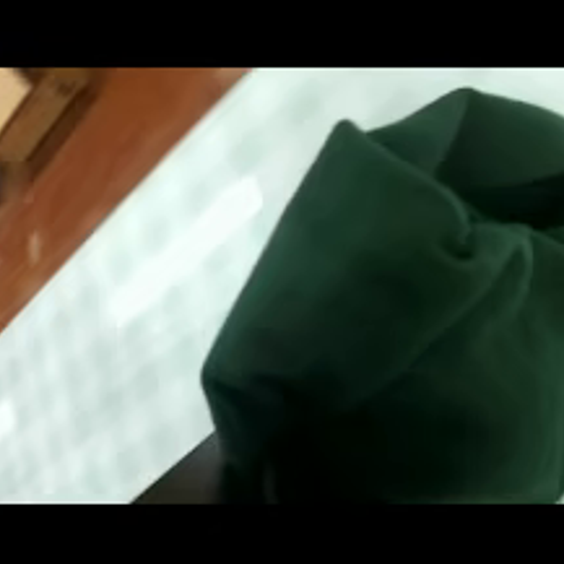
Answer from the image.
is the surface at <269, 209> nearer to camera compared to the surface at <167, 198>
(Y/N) Y
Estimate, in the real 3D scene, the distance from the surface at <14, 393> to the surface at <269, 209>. 22.2 inches
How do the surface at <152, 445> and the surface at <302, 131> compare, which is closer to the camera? the surface at <302, 131>
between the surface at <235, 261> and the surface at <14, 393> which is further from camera the surface at <14, 393>
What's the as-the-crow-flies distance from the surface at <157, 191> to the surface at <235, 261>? 6.4 inches
